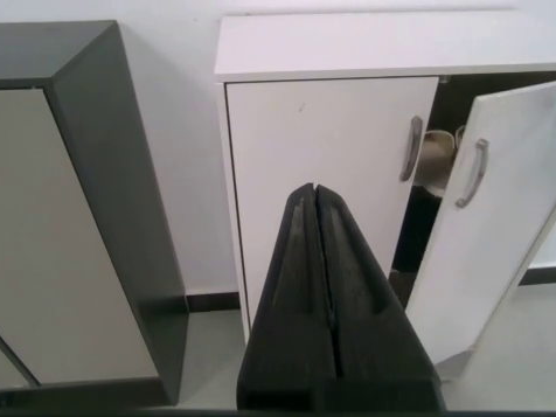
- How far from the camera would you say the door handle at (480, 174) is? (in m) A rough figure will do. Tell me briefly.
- Around 0.47 meters.
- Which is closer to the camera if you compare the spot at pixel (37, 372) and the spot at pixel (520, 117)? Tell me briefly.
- The spot at pixel (520, 117) sits closer.
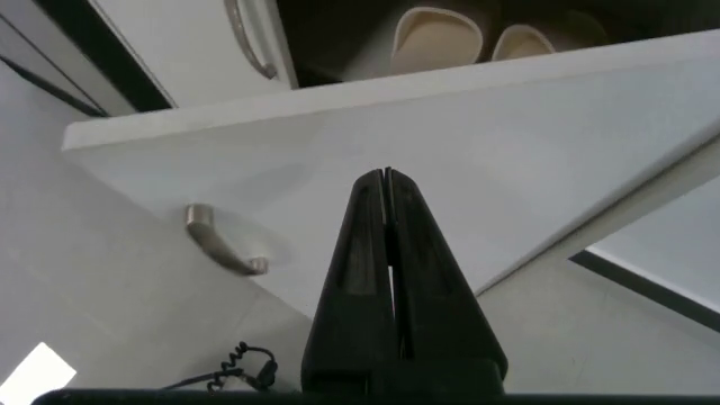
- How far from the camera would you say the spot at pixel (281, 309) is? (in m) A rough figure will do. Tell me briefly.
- Around 0.90 meters.
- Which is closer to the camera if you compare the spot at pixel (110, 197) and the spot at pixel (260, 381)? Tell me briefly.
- The spot at pixel (260, 381) sits closer.
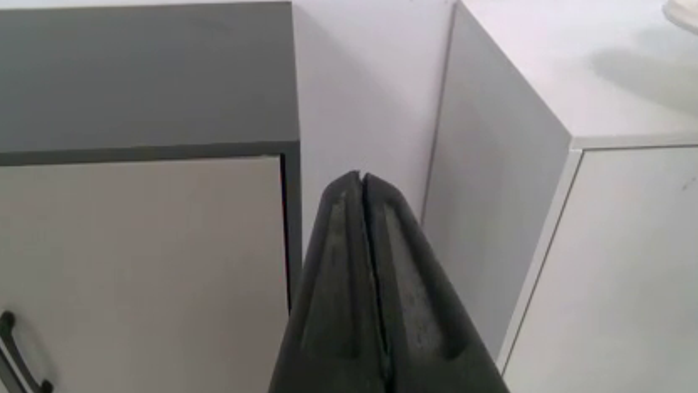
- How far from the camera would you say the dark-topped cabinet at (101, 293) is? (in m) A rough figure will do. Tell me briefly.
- Around 0.39 meters.
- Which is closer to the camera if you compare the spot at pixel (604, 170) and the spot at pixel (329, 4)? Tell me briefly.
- The spot at pixel (604, 170) sits closer.
